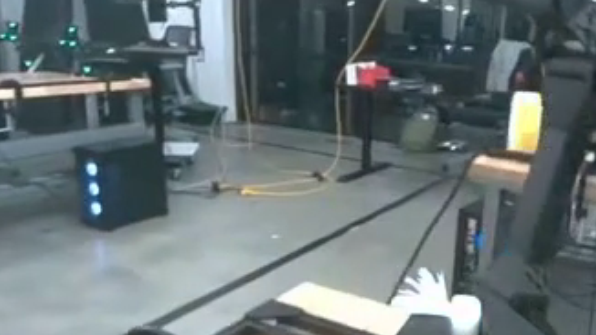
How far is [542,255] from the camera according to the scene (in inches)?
22.77

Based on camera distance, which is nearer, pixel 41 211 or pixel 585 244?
pixel 585 244

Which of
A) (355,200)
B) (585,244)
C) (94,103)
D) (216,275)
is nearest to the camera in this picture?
(585,244)

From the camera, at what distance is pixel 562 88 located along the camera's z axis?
57.4 centimetres

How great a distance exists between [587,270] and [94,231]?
2.733 metres

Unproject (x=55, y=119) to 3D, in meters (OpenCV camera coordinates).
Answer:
(-1.406, -0.268, 3.879)

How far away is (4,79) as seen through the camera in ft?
11.850

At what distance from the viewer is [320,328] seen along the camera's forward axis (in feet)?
2.654

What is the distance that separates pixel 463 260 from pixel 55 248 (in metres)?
2.192

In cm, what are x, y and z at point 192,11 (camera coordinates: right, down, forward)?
(-80.7, -123.7, 513.2)

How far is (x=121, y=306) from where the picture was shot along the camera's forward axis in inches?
107.73

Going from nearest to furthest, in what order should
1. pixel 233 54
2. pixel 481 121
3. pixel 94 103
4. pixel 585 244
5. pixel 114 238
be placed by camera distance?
pixel 585 244 → pixel 114 238 → pixel 94 103 → pixel 481 121 → pixel 233 54

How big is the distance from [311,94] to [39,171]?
2.322m

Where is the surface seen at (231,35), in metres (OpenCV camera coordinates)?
(-0.546, -1.137, 5.497)

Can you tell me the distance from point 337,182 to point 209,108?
1.549 metres

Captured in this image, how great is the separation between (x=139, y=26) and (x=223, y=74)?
1.018m

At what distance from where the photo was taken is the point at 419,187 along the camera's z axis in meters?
4.544

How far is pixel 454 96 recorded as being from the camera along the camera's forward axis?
446.8 centimetres

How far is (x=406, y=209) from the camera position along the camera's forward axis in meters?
4.011

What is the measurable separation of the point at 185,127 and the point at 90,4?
5.442 ft

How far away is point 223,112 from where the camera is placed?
5.627 m

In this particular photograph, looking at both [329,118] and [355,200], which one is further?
[329,118]

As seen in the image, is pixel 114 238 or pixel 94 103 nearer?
pixel 114 238
